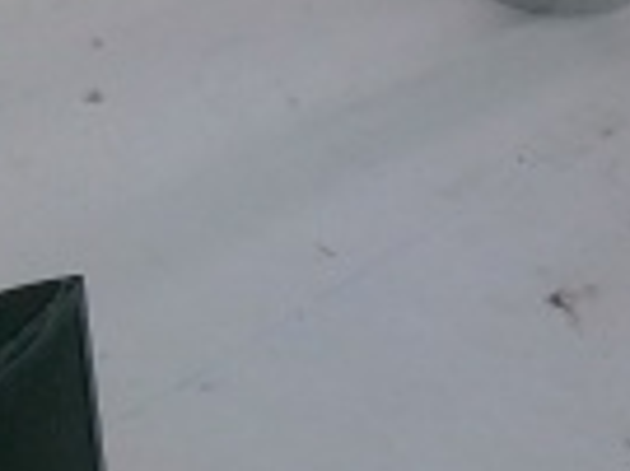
- camera range to the spot at (100, 300) (cm): 24
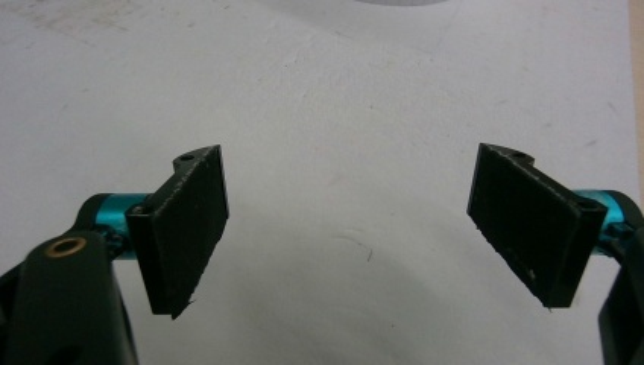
- camera range to the spot at (97, 199) (cm): 8
